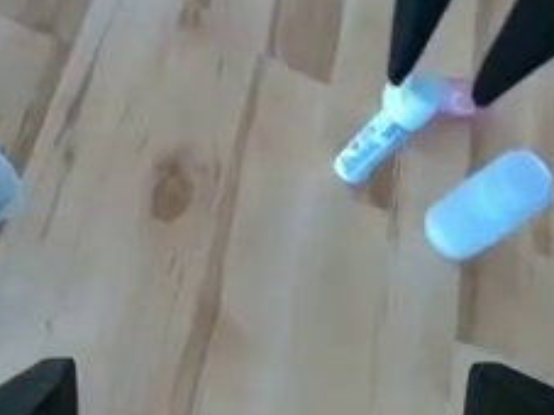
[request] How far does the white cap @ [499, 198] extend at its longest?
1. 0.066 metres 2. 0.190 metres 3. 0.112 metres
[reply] 1.
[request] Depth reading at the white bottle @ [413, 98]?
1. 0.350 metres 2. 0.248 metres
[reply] 1.
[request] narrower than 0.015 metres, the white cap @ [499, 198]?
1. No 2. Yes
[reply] 1.
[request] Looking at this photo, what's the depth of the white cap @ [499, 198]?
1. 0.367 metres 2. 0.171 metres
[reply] 1.
